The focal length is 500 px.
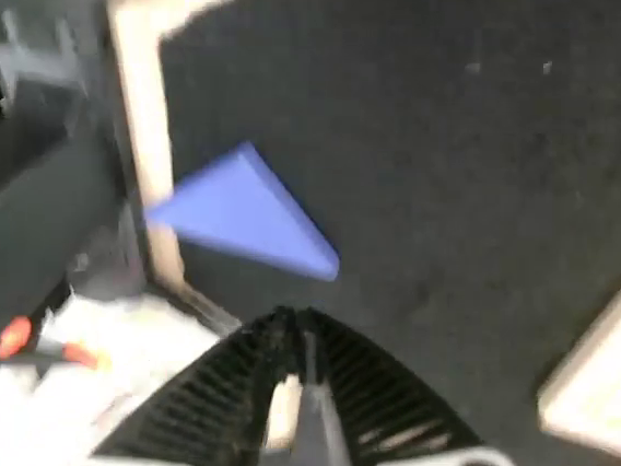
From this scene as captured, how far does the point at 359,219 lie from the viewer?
0.150 metres

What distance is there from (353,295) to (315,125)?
0.069m

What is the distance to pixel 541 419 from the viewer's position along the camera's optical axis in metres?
0.199

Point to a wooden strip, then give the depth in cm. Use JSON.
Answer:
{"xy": [139, 118], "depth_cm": 14.6}

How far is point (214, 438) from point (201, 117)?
87mm

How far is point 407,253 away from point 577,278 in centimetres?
5.0

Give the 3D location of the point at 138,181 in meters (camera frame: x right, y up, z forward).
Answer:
(-0.056, 0.017, 0.163)

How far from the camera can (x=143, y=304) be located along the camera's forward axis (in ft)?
0.681

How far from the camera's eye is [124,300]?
209mm

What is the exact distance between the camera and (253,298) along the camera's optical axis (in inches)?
7.44

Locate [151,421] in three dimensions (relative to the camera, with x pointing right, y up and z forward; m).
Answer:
(-0.027, -0.032, 0.086)

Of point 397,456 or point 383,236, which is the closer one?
point 397,456

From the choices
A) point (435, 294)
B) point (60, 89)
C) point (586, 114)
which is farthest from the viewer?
point (435, 294)

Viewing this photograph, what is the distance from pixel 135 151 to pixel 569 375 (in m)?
0.162

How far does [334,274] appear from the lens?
170 millimetres

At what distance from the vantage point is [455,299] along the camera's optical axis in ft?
0.539

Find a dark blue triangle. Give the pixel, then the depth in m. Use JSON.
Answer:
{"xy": [249, 212], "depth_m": 0.158}

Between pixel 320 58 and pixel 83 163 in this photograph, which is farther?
pixel 83 163

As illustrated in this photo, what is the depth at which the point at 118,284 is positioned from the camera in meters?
0.203
